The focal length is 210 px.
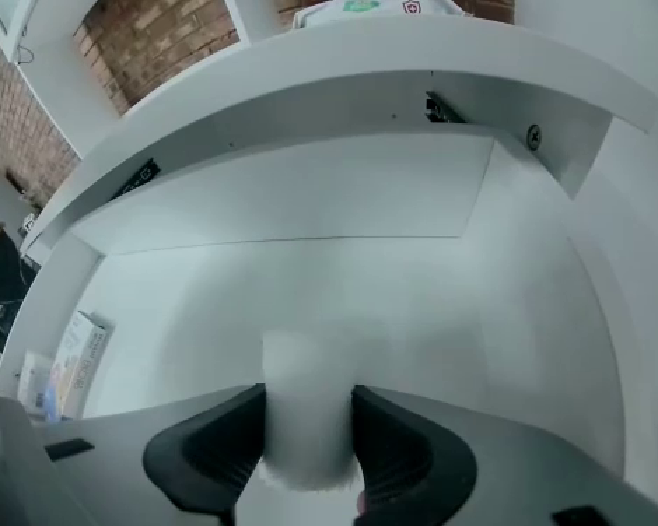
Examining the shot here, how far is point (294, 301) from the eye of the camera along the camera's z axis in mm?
139

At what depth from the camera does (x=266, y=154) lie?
0.11m

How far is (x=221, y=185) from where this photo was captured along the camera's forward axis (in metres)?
0.13

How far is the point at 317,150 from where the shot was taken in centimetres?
10.8

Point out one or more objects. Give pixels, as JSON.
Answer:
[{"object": "small printed box", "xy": [79, 349]}]

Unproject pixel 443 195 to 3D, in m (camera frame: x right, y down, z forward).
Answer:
(0.068, -0.041, 0.118)

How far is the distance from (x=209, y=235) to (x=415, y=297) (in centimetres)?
17.7

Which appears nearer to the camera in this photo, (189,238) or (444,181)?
(444,181)

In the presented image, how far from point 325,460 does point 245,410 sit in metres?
0.05

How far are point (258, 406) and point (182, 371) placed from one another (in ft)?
0.26

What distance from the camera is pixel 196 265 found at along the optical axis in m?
0.18

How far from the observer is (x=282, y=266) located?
15.7cm

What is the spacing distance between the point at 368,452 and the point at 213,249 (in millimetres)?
196

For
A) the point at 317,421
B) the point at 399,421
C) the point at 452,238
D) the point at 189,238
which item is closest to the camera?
the point at 399,421

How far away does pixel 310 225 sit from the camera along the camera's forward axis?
0.16 metres

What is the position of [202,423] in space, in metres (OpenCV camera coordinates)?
(-0.043, 0.054, 0.053)

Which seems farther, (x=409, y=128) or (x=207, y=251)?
(x=207, y=251)

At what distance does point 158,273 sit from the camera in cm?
18.3
